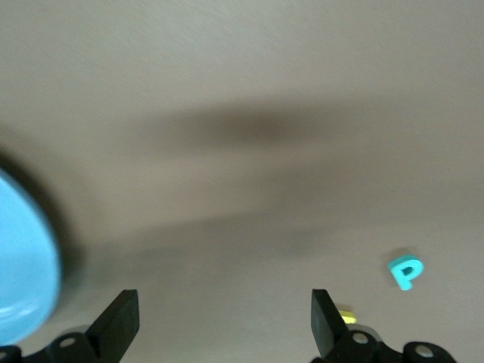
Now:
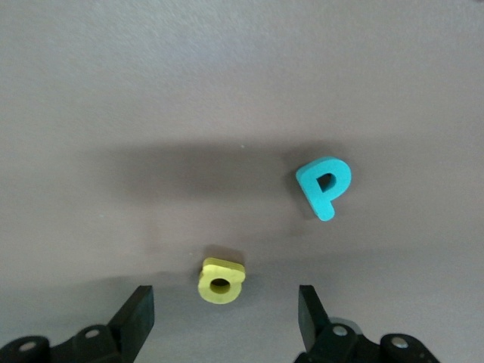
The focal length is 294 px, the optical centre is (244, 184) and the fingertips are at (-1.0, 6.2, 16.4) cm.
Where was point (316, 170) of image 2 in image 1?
[402, 265]
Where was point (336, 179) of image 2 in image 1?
[413, 269]
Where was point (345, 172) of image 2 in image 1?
[419, 265]
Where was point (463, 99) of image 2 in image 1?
out of view
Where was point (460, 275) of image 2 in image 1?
out of view
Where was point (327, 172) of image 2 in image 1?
[408, 266]
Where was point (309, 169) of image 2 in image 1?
[397, 265]
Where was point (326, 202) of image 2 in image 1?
[406, 281]
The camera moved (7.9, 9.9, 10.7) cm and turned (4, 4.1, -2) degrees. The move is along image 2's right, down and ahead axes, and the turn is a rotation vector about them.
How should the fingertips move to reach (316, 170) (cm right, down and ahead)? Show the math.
Match in image 1: (402, 265)
Lens distortion: small
With the camera's turn undone = (402, 265) rotated by (-4, -4.1, 2) degrees = (376, 289)
Shift in y = 289 − 170 = 119 px
Pixels from centre = 289 − 184 = 105 px
Depth = (focal length × move down − pixels from centre × move ahead) / shift = (294 × 9.9 − 105 × 10.7) / 119 = (2910.6 − 1123.5) / 119 = 1787.1 / 119 = 15.0 cm
Right of the camera = (x − centre x) × depth / focal length = (316 − 244) × 15.0 / 294 = 3.7 cm
Down from the camera = (y − centre y) × depth / focal length = (170 − 184) × 15.0 / 294 = -0.7 cm
From the fingertips = (right, down, depth) − fingertips = (3.7, -0.7, 15.0) − (-1.0, 6.2, 16.4) = (4.7, -6.9, -1.4) cm
Between the fingers? no
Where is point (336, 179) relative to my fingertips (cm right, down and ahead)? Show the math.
Match in image 1: (413, 269)
Lens distortion: small
With the camera's turn undone = (413, 269) rotated by (-4, -4.1, 2) degrees = (386, 294)
Shift in y = 294 − 179 = 115 px
Pixels from centre = 294 − 184 = 110 px
Depth = (focal length × move down − pixels from centre × move ahead) / shift = (294 × 9.9 − 110 × 10.7) / 115 = (2910.6 − 1177) / 115 = 1733.6 / 115 = 15.1 cm
Right of the camera = (x − centre x) × depth / focal length = (336 − 244) × 15.1 / 294 = 4.7 cm
Down from the camera = (y − centre y) × depth / focal length = (179 − 184) × 15.1 / 294 = -0.3 cm
From the fingertips = (right, down, depth) − fingertips = (4.7, -0.3, 15.1) − (-1.0, 6.2, 16.4) = (5.7, -6.5, -1.3) cm
Between the fingers? no
